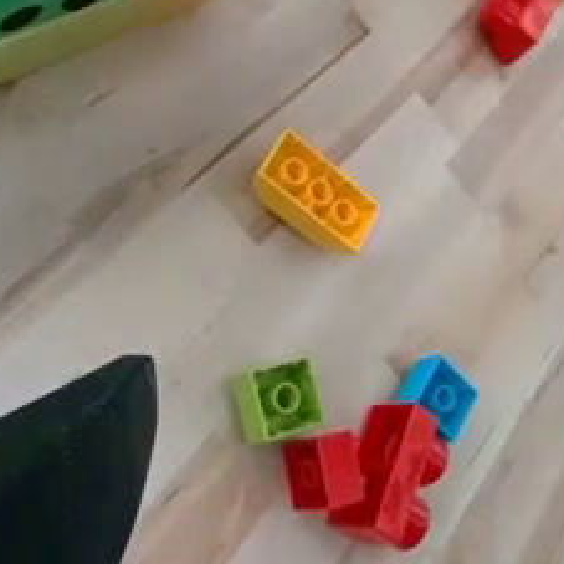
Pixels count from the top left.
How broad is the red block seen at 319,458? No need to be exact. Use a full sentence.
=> In reality, the red block seen at 319,458 is 3 centimeters wide.
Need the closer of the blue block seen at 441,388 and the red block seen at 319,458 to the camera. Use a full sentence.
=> Looking at the blue block seen at 441,388 and the red block seen at 319,458, the camera sits closer to the red block.
